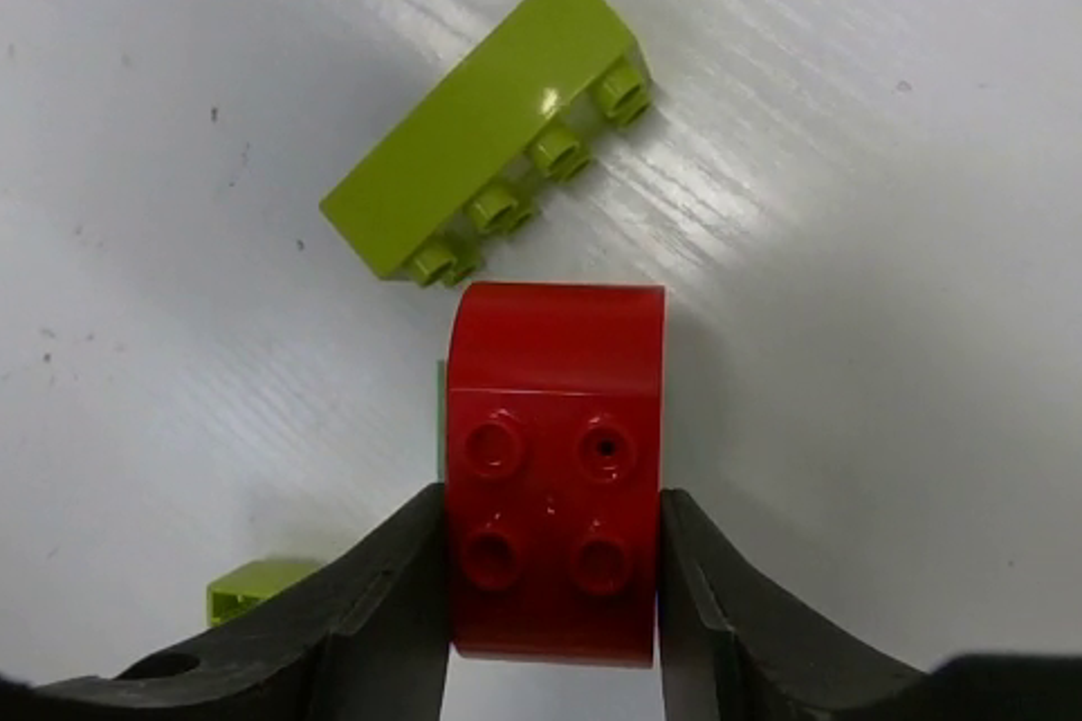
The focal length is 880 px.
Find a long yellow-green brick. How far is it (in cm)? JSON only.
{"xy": [492, 122], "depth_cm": 15.6}
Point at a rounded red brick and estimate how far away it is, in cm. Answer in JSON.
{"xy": [553, 425], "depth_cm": 12.7}
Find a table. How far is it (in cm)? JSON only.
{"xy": [975, 201], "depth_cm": 17.3}
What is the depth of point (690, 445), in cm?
18.8
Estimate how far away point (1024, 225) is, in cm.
17.2
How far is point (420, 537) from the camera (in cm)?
11.7
